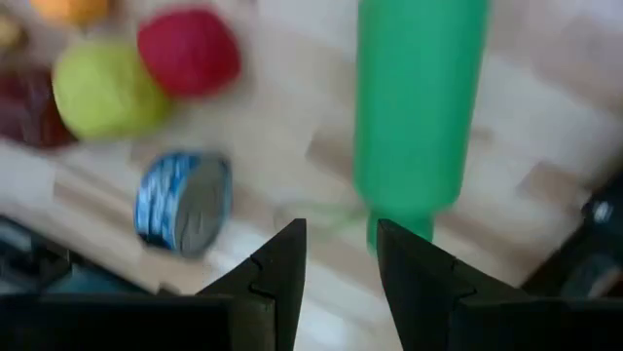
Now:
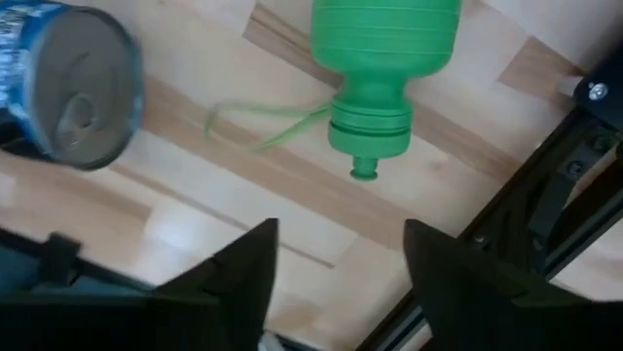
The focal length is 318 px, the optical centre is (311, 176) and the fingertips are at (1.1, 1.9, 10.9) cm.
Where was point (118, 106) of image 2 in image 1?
[215, 211]
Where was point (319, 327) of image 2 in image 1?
out of view
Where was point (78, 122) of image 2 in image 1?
[193, 229]
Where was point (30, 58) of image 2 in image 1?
[175, 200]
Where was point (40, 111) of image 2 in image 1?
[176, 230]
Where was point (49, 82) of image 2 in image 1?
[182, 210]
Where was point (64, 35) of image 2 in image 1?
[192, 180]
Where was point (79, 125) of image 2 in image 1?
[193, 231]
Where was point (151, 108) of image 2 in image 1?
[236, 204]
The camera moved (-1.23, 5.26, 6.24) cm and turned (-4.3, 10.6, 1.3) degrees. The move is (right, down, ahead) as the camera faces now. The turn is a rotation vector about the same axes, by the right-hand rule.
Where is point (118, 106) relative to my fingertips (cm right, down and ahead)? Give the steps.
Same point in image 1: (215, 211)
Lens distortion: small
With the camera's turn undone = (215, 211) rotated by (4.3, -10.6, -1.3) degrees = (148, 192)
Disparity in y = 192 - 106 = 86 px
Pixels from centre = 192 - 176 = 16 px
Depth = (focal length * move down - pixels from centre * move ahead) / disparity = (318 * 5.26 - 16 * 6.24) / 86 = (1672.68 - 99.84) / 86 = 1572.84 / 86 = 18.3 cm
Right of the camera ~ -11.3 cm
Down from the camera ~ -4.1 cm
From the fingertips = (right, down, depth) - fingertips = (-11.3, -4.1, 18.3) - (1.1, 1.9, 10.9) = (-12.4, -6.0, 7.4) cm
Between the fingers? no
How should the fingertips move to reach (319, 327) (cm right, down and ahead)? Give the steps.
Same point in image 1: out of view, so can't triangulate
Estimated depth ~ 30.9 cm
Right of the camera = (x - centre x) * depth / focal length = (319 - 311) * 30.9 / 318 = 0.8 cm
Down from the camera = (y - centre y) * depth / focal length = (327 - 176) * 30.9 / 318 = 14.7 cm
From the fingertips = (right, down, depth) - fingertips = (0.8, 14.7, 30.9) - (1.1, 1.9, 10.9) = (-0.3, 12.8, 20.0) cm
Between the fingers? no
